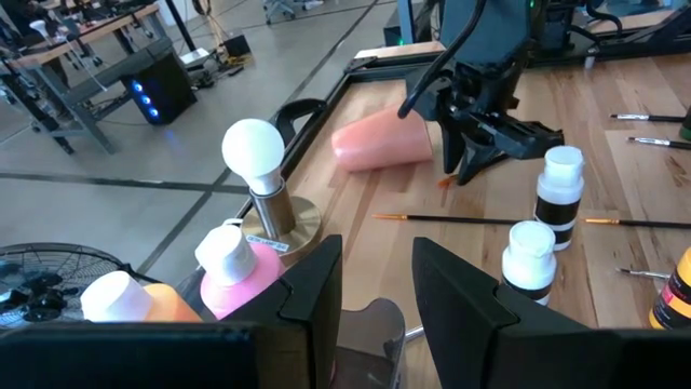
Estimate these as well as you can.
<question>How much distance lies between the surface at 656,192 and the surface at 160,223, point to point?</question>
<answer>2.185 metres</answer>
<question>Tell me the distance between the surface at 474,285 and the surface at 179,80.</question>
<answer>3.738 metres</answer>
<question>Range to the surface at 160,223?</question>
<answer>2.019 metres</answer>
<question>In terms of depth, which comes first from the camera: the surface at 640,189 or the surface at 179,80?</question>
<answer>The surface at 640,189</answer>
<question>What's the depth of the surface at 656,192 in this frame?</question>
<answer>0.345 metres</answer>
